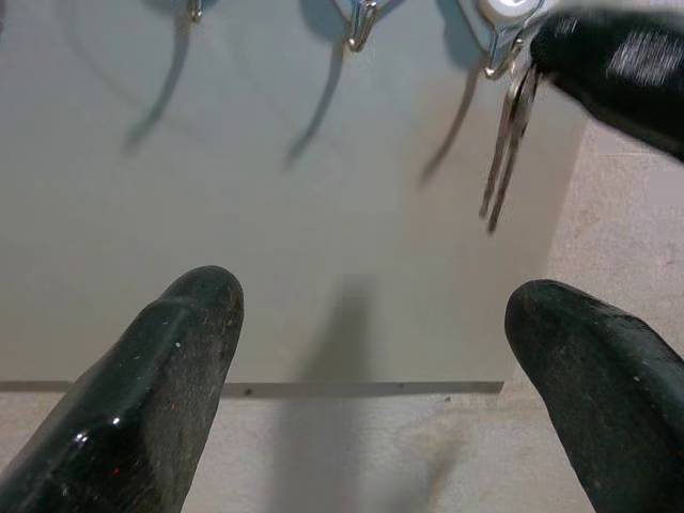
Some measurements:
Tell me the distance from the viewpoint to the surface at (290, 155). (in millimetres) Answer in a sentence.
The range from the camera to the surface at (290, 155) is 191 millimetres.
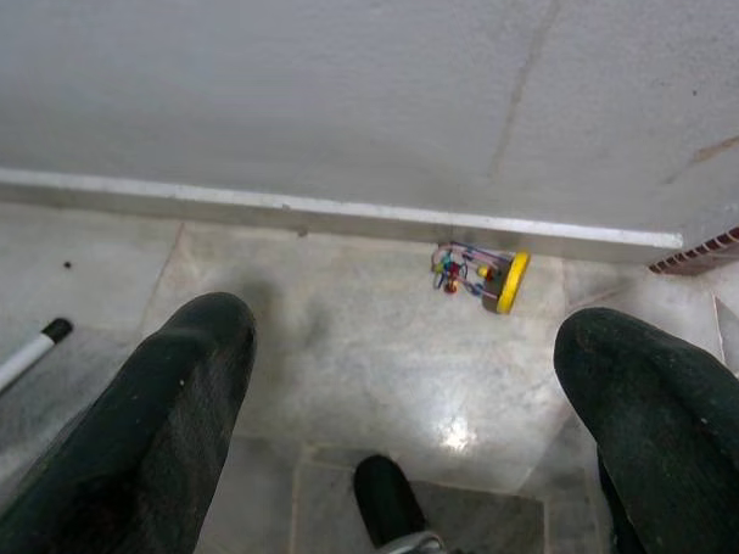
Tell me the distance from the viewpoint to the marble floor near (370, 365). (in millimetres) Answer in a sentence.
The range from the camera to the marble floor near (370, 365) is 678 millimetres.
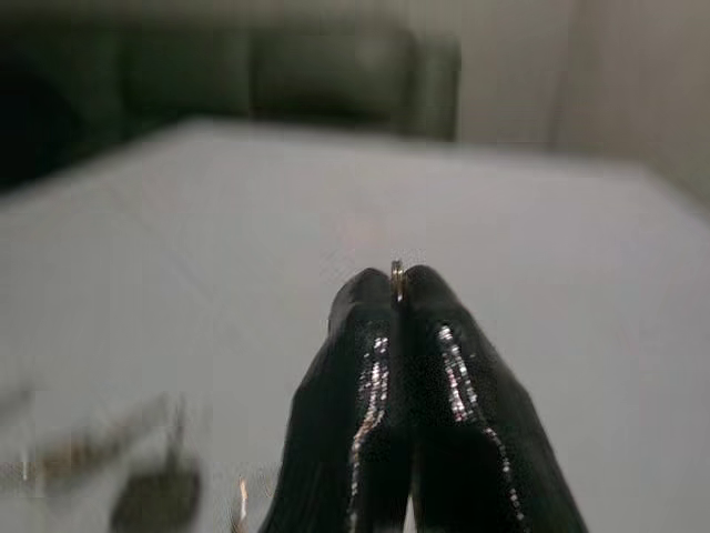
Tell me the distance from the viewpoint to the surface at (497, 405). (in millimetres) Answer in a sentence.
The range from the camera to the surface at (497, 405) is 62 millimetres.
